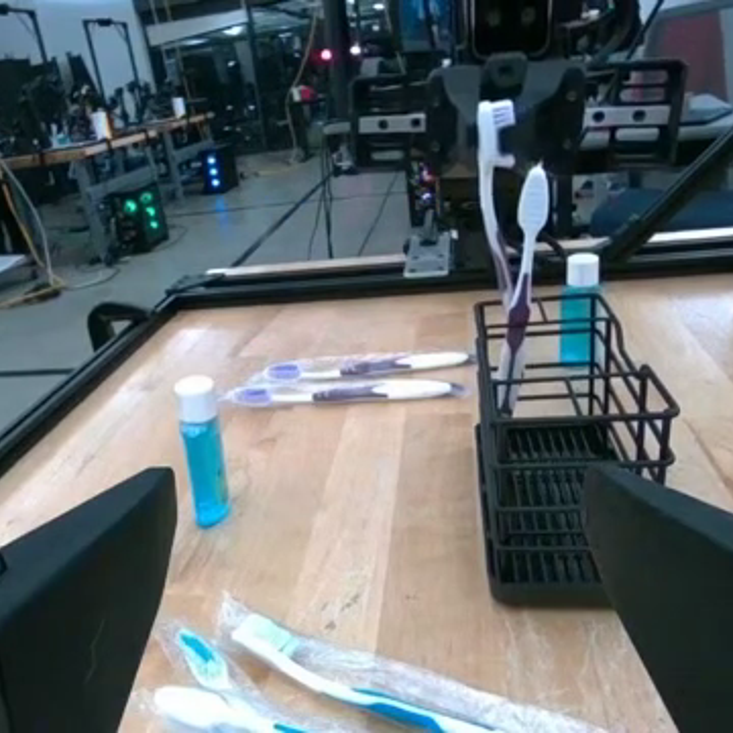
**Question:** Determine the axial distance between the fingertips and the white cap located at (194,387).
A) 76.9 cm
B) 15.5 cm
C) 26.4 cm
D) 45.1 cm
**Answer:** C) 26.4 cm

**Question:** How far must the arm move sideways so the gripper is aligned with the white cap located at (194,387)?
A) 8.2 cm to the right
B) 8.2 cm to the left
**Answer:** B) 8.2 cm to the left

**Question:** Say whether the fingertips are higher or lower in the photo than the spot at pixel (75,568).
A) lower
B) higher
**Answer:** B) higher

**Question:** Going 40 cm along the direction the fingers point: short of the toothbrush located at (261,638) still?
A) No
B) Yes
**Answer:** A) No

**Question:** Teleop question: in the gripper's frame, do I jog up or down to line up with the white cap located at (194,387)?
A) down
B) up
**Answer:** A) down

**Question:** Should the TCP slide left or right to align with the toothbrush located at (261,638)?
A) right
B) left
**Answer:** B) left

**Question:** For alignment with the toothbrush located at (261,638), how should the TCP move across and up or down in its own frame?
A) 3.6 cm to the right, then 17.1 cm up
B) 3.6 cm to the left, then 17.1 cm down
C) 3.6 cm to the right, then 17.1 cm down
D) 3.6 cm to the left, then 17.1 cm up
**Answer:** B) 3.6 cm to the left, then 17.1 cm down

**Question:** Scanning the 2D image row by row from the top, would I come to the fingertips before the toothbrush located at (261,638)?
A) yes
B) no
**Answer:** A) yes

